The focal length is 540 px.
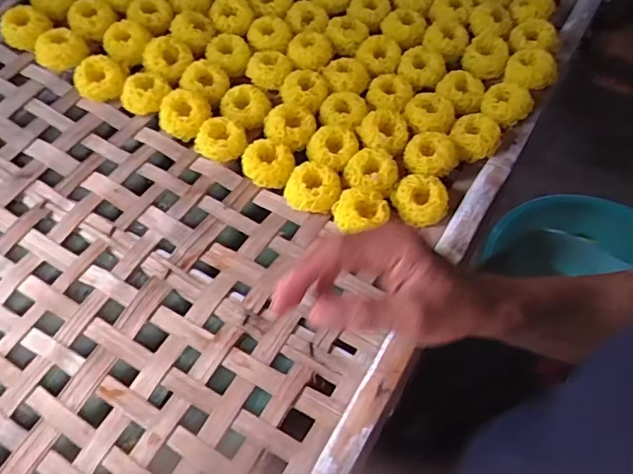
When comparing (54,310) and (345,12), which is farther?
(345,12)

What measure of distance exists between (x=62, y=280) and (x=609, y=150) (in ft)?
4.141

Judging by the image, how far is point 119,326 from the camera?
46.4 centimetres

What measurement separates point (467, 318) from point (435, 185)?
190 mm

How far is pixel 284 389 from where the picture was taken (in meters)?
0.445

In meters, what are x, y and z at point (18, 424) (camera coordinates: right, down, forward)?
(-0.237, 0.149, 0.428)

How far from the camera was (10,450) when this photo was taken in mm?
421

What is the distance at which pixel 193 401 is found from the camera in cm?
43.9

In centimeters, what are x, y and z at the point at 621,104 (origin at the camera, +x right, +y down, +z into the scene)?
(73.7, -32.0, 130.6)

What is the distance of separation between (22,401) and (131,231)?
16.8cm

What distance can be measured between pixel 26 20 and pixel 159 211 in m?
0.284

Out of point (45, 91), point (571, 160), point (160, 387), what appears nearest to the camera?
point (160, 387)

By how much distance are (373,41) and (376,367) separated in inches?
13.93

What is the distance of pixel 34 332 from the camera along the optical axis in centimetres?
46.0

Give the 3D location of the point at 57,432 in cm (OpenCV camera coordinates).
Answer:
(-20.6, 15.5, 42.9)

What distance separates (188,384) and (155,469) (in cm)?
6.7

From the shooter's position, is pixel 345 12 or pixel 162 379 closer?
pixel 162 379

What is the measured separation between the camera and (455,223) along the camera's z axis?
1.658 feet

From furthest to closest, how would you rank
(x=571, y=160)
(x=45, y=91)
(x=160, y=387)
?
1. (x=571, y=160)
2. (x=45, y=91)
3. (x=160, y=387)

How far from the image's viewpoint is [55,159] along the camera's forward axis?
536mm

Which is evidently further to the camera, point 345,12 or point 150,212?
point 345,12

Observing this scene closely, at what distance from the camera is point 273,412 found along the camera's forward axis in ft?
1.436

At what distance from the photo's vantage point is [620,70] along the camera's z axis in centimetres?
130.8
